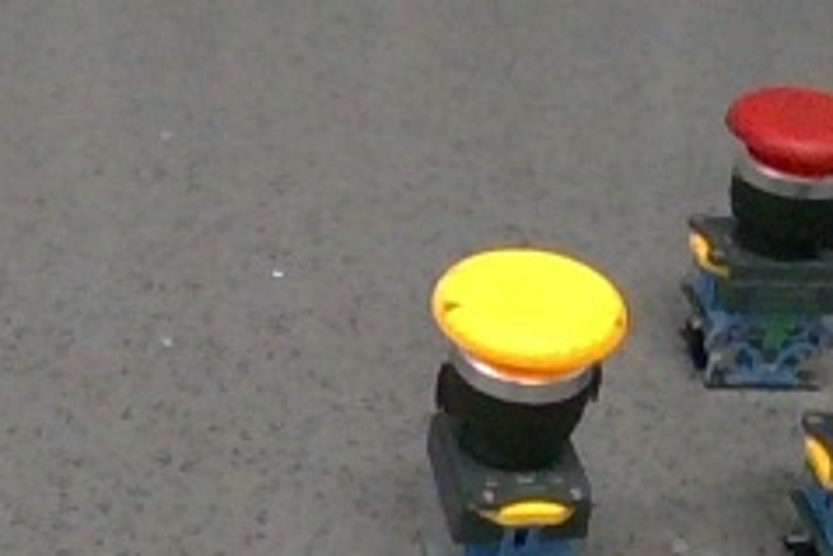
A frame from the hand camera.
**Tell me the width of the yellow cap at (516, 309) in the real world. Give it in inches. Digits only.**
1.5

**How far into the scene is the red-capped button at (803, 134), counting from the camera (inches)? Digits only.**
13.8

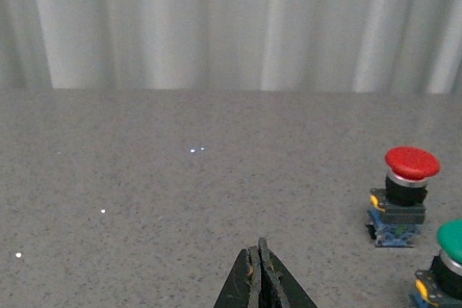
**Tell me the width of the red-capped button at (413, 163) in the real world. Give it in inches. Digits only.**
1.4

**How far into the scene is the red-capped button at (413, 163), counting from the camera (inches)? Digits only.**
11.9

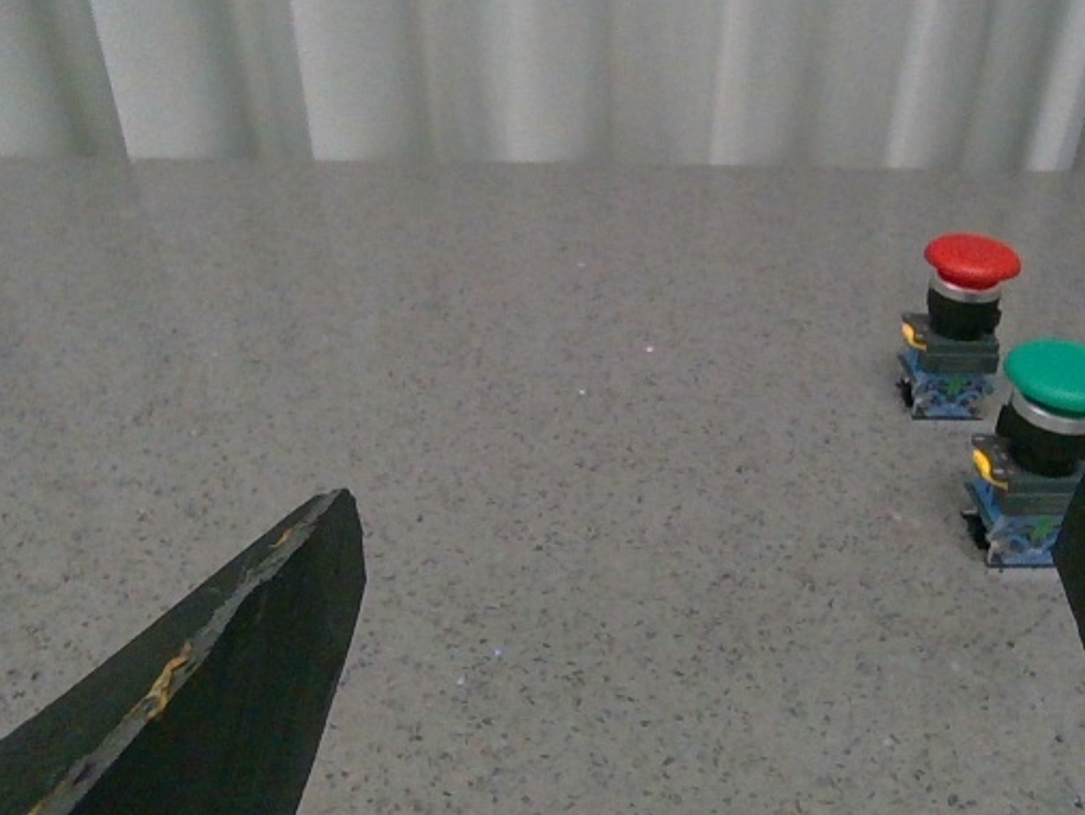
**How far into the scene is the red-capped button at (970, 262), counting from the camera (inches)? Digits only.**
13.8

